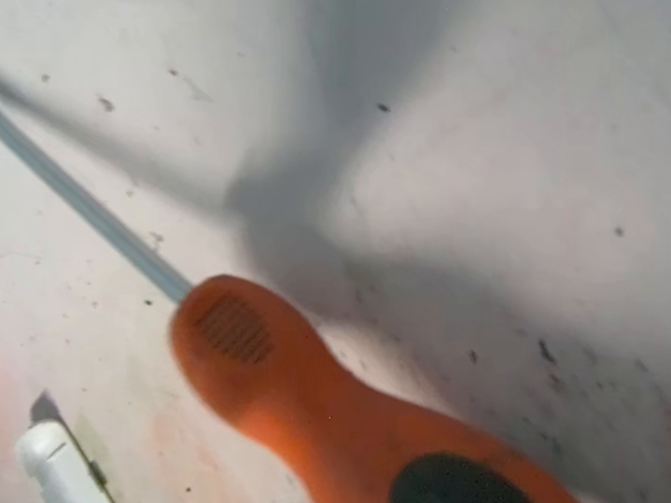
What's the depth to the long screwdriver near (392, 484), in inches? 3.8 in
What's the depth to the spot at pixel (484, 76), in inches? 3.6 in
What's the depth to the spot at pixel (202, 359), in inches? 4.7 in
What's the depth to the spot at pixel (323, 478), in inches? 4.1 in
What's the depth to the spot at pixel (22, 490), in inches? 11.9 in
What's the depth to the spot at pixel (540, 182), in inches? 3.6 in
